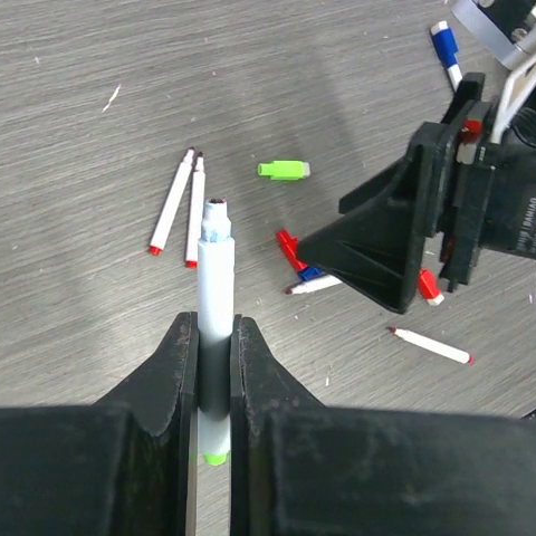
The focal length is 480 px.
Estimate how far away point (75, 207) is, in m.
0.333
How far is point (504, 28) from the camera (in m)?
0.201
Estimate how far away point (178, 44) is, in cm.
36.6
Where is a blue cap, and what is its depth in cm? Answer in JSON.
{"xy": [442, 36], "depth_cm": 43.8}
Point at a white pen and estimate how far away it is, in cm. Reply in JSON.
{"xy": [156, 245], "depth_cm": 34.0}
